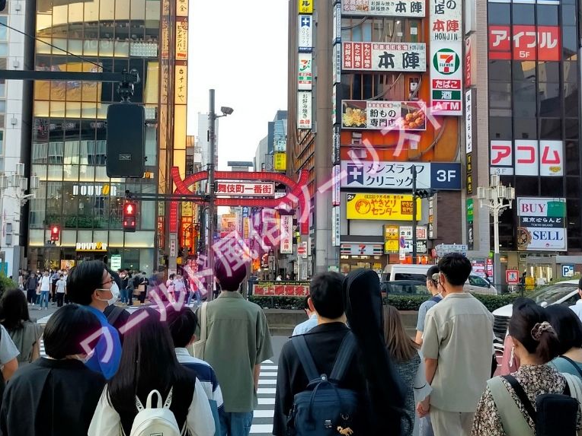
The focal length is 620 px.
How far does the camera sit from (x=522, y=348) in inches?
123

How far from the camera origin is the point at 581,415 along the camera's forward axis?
2.98 metres

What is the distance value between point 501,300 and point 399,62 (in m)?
25.6

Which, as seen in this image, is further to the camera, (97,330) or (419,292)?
(419,292)

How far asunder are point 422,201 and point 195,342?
39.1 m

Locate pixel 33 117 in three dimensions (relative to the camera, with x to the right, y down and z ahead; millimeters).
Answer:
(-19222, -7517, 45920)

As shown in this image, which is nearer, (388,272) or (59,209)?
(388,272)

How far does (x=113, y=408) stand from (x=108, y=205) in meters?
45.1

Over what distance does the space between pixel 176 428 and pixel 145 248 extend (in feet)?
146

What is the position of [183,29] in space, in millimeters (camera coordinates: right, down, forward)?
(-9769, -17090, 56255)

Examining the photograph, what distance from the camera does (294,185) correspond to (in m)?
27.7

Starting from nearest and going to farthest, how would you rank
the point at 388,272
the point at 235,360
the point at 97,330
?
the point at 97,330
the point at 235,360
the point at 388,272

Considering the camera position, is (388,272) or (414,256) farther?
(414,256)

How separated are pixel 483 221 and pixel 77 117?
30024mm

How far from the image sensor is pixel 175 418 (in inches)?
111

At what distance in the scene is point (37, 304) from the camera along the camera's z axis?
28635 mm

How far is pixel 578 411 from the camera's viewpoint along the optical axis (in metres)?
2.93

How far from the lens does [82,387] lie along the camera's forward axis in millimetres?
2966

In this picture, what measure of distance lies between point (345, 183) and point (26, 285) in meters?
21.2

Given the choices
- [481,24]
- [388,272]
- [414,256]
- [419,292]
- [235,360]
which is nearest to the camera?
[235,360]

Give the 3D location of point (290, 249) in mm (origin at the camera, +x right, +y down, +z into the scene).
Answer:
(-53, 3200, 62025)

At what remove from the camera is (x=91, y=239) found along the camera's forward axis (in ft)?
150

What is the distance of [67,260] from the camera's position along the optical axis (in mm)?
45318
